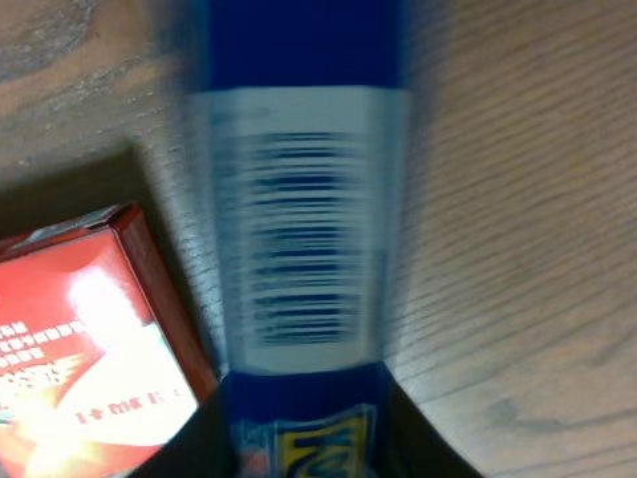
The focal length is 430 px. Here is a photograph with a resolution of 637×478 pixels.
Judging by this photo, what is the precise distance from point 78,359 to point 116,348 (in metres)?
0.01

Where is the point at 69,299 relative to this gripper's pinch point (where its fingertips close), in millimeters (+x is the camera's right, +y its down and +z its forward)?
(-70, -17, 28)

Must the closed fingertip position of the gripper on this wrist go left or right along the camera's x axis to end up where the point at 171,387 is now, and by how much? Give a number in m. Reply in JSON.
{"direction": "left", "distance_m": 0.046}

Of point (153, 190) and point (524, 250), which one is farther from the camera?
point (524, 250)

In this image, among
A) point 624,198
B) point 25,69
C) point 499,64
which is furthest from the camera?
point 624,198

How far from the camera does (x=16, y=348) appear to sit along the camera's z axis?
0.415 feet

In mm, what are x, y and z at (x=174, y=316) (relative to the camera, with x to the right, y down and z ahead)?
(-50, 27, 148)

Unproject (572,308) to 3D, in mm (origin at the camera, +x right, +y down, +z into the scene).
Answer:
(111, 30, 190)

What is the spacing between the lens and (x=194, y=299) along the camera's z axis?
0.16 meters

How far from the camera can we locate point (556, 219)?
0.17 meters

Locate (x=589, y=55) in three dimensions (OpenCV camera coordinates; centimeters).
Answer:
(9.4, -6.4, 14.9)

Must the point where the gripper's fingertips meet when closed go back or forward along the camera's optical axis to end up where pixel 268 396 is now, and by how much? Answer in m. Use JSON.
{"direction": "back", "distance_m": 0.030}

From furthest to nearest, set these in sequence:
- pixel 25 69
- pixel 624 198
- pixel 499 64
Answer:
pixel 624 198
pixel 499 64
pixel 25 69

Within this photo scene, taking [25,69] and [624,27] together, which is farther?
[624,27]

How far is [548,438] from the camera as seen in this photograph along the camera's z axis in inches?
8.65

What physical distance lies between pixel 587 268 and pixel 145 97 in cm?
18.4

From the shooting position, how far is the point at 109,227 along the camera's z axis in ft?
0.39

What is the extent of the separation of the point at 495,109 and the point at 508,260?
0.201 feet

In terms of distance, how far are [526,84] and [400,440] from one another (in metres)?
0.13

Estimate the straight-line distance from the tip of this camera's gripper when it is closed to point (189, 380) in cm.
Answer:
6.4

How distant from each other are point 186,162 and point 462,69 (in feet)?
0.32

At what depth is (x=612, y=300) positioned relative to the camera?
192mm

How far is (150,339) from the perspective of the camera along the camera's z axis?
133 mm

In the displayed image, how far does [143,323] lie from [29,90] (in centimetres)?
7.9

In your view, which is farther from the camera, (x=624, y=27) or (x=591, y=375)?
(x=591, y=375)

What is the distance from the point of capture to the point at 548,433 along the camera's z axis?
218 millimetres

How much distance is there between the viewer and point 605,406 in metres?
0.22
